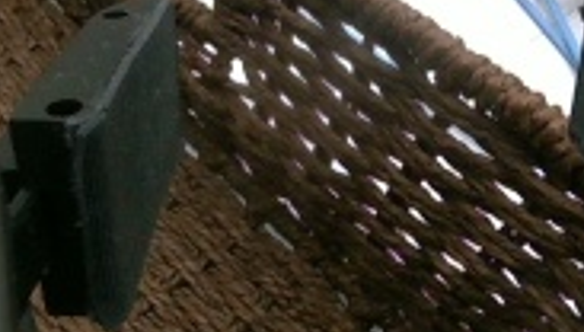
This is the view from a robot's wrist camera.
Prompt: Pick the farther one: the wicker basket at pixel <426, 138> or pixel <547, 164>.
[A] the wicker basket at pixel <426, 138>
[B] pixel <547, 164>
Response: A

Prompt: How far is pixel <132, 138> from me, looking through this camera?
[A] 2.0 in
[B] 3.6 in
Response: B

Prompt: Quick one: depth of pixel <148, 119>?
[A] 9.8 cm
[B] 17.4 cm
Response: A

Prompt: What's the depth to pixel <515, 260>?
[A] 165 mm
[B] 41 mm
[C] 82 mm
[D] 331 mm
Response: A

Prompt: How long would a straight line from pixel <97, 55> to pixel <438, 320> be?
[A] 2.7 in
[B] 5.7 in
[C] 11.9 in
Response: B

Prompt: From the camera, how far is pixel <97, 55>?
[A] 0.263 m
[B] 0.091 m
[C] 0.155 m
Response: B

